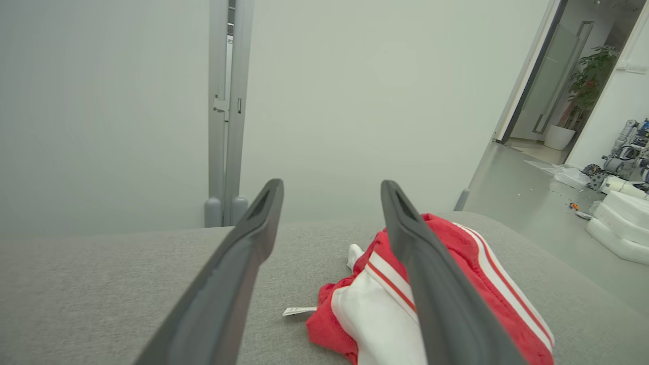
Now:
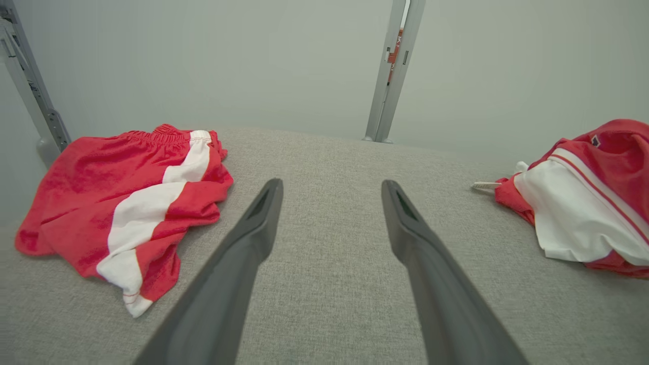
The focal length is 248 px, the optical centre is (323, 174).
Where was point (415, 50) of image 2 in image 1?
[248, 98]
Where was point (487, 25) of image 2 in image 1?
[322, 71]
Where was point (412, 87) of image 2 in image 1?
[256, 138]
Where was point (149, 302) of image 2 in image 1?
out of view
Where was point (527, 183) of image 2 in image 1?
[342, 313]
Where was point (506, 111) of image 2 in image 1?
[357, 154]
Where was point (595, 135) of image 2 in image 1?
hidden
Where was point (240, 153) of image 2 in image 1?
out of view
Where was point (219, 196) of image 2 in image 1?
out of view
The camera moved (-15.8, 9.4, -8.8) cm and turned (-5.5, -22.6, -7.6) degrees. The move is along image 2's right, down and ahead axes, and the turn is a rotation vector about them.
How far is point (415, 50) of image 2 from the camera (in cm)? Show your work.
In image 1: (248, 98)
Lens distortion: small
Without the rotation = (248, 98) rotated by (5.5, 22.6, 7.6) degrees = (359, 71)
Shift in x = 359 − 415 = -56 px
Pixels from centre = 359 − 323 = 36 px
Depth = (focal length × move right − pixels from centre × move ahead) / shift = (248 × (-15.8) − 36 × (-8.8)) / (-56) = (-3918.4 − (-316.8)) / (-56) = -3601.6 / (-56) = 64.3 cm
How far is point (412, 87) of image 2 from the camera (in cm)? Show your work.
In image 1: (256, 138)
Lens distortion: small
Without the rotation = (256, 138) rotated by (5.5, 22.6, 7.6) degrees = (362, 112)
Shift in x = 362 − 412 = -50 px
Pixels from centre = 362 − 323 = 39 px
Depth = (focal length × move right − pixels from centre × move ahead) / shift = (248 × (-15.8) − 39 × (-8.8)) / (-50) = (-3918.4 − (-343.2)) / (-50) = -3575.2 / (-50) = 71.5 cm
